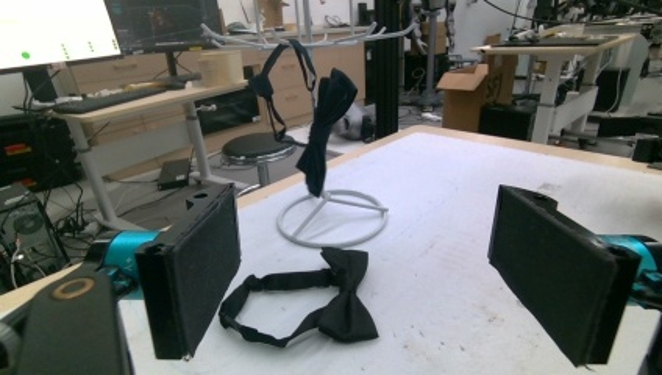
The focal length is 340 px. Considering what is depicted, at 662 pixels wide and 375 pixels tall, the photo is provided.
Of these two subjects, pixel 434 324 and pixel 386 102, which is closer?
pixel 434 324

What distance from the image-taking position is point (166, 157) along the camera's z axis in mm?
2444

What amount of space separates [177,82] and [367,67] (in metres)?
2.424

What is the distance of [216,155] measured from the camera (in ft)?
8.635

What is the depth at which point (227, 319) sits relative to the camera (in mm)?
272

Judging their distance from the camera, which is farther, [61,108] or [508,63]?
[508,63]

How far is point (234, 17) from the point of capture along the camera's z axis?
283.7cm

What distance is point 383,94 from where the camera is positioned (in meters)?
1.569

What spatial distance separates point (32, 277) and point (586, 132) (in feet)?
11.377

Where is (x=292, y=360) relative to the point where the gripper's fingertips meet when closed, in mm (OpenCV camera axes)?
(-38, 119, 135)

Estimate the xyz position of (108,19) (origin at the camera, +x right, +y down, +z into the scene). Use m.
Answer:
(-0.958, -0.722, 1.444)

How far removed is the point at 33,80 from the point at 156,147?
0.574 meters

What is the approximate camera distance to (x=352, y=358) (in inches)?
9.69

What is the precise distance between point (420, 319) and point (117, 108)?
4.359 ft

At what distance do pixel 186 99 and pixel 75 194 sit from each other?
1.303m

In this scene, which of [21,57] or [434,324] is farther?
[21,57]

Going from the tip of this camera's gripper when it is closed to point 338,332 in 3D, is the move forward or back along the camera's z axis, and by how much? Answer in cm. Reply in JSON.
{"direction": "forward", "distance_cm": 14.2}

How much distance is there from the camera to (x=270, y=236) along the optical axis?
39.9 centimetres

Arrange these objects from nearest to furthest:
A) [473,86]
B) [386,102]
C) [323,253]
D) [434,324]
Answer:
[434,324] < [323,253] < [386,102] < [473,86]

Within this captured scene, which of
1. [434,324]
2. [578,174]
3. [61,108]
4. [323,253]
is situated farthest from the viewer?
[61,108]

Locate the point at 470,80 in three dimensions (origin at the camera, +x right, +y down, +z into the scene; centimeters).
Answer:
(88.7, -68.1, 214.9)

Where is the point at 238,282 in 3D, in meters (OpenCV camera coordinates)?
(-0.091, 0.092, 0.330)

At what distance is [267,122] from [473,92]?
1716 mm

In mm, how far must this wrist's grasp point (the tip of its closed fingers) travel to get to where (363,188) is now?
389

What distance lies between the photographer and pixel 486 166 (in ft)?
1.782

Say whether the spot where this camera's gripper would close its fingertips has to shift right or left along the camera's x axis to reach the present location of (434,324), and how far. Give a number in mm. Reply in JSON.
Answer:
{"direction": "right", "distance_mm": 73}

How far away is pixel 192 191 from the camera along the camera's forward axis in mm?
2055
